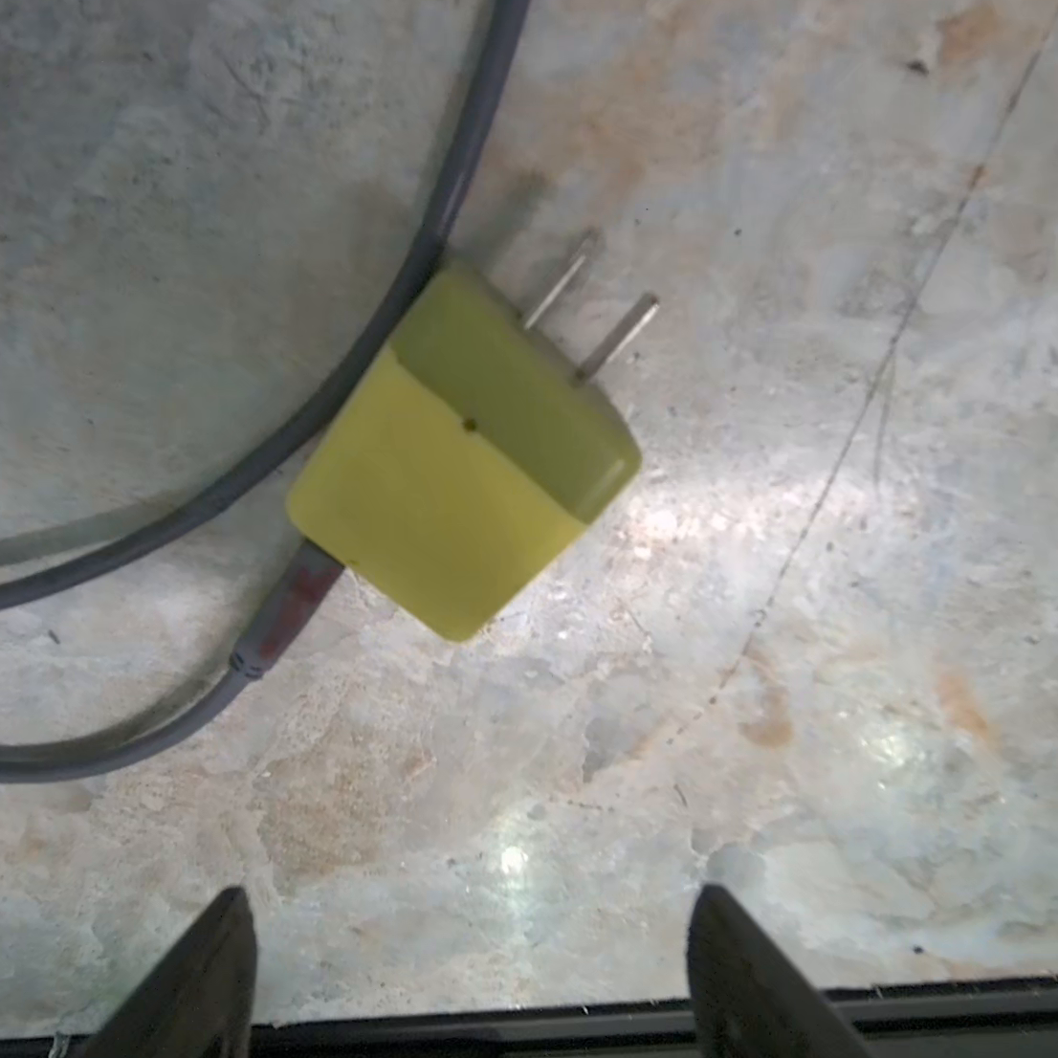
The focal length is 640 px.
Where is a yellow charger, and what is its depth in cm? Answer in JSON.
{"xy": [478, 454], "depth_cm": 9.6}
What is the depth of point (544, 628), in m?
0.140
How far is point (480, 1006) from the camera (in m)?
0.196
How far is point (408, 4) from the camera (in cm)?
9.6
